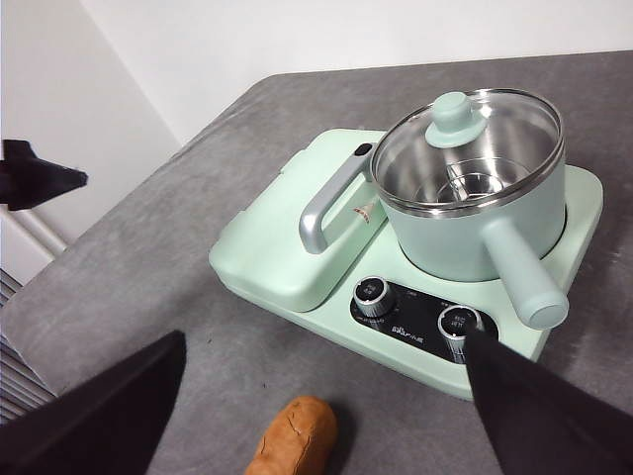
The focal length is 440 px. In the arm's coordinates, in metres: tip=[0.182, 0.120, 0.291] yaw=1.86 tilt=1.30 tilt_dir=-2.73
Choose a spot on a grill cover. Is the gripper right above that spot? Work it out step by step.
Grill cover: pixel (288, 237)
Spot straight below the gripper: below the image
Gap right in the image ≈ -0.112 m
Gap up in the image ≈ 0.291 m
Image right, in the arm's axes = (cos(yaw), sin(yaw)) = (cos(1.86), sin(1.86)) = (-0.285, 0.958)
Image up, in the arm's axes = (-sin(yaw), cos(yaw)) = (-0.958, -0.285)
Move = gap right * image right + gap up * image up = -0.112 * (-0.285, 0.958) + 0.291 * (-0.958, -0.285) = (-0.247, -0.190) m
Goal = tip + move = (0.182, 0.120) + (-0.247, -0.190) = (-0.065, -0.070) m
Distance to move = sqrt((-0.247)^2 + (-0.190)^2) = 0.312 m
Lined up (within 0.02 m)? 0.312 >= 0.02, so no
